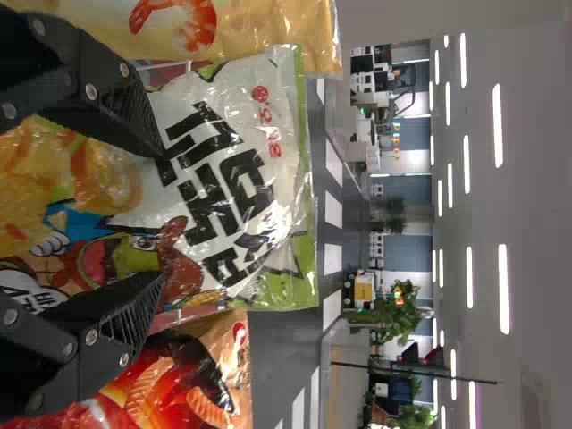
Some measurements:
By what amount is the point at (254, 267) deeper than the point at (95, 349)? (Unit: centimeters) About 8.4 cm further away.
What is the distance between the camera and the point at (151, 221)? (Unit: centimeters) Somewhere near 18.1 cm.
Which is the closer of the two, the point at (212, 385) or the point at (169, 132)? Looks like the point at (169, 132).
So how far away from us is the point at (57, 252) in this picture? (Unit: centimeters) The camera is 17.6 cm from the point at (57, 252).
